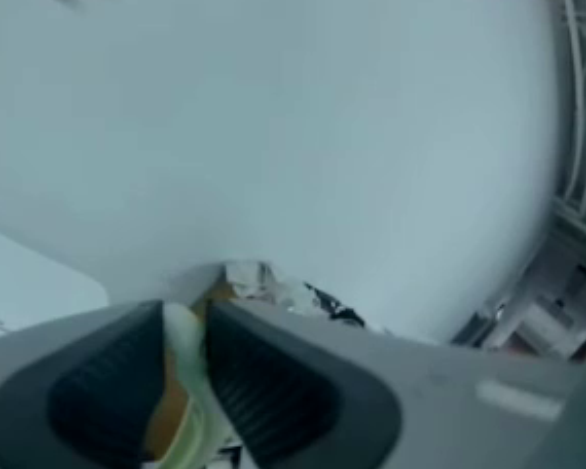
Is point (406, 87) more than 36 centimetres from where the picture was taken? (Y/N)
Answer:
Y
